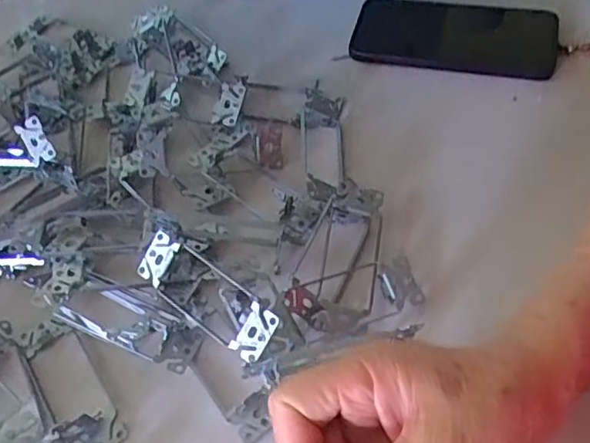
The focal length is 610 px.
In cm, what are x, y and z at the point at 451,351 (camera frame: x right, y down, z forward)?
(7.2, 6.0, 27.9)

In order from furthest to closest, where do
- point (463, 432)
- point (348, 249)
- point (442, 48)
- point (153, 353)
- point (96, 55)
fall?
point (442, 48), point (96, 55), point (348, 249), point (153, 353), point (463, 432)

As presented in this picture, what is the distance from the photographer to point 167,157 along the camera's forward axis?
0.46m

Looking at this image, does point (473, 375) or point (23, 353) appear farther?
point (23, 353)

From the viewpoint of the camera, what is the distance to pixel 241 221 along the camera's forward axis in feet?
1.43

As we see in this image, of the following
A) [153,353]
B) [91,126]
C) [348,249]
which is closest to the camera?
[153,353]

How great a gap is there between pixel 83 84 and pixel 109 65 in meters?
0.03

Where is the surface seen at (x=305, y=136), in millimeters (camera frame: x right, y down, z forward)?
(8, -66, 469)

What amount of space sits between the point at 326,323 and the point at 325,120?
0.18 metres

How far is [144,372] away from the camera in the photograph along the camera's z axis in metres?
0.38

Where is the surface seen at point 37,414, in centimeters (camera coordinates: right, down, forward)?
(-15.8, 11.8, 37.3)

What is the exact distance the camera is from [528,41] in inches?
24.06

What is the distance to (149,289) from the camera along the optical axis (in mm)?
400

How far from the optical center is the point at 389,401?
0.878ft

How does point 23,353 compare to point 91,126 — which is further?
point 91,126

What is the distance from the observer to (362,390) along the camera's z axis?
0.885 ft

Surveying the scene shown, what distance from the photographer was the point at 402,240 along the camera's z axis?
0.42 metres

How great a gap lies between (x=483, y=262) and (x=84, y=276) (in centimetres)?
26.8

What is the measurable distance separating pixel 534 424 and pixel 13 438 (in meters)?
0.29

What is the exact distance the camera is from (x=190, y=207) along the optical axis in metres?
0.45

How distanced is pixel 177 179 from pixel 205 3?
25.3 cm

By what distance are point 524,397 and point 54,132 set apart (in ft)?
1.37

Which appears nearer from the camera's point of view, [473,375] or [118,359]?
[473,375]
